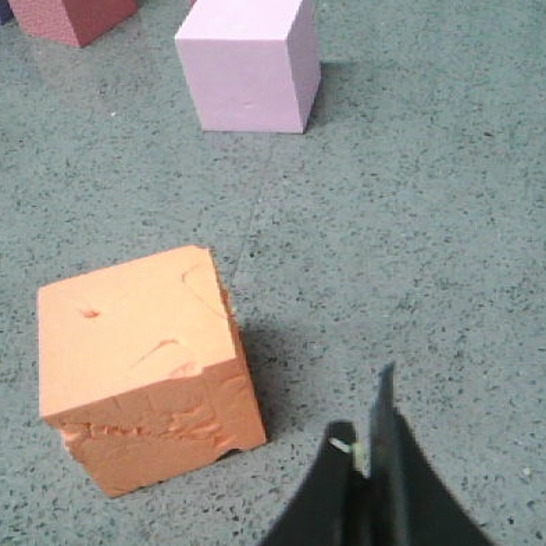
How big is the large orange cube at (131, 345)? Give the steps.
Physical size ≈ 8.2 cm
Endpoints: (110, 267), (168, 477)
Apparent size = √((168 - 110)² + (477 - 267)²) = 218 px
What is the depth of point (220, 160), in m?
0.39
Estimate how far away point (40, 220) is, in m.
0.37
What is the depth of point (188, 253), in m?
0.26
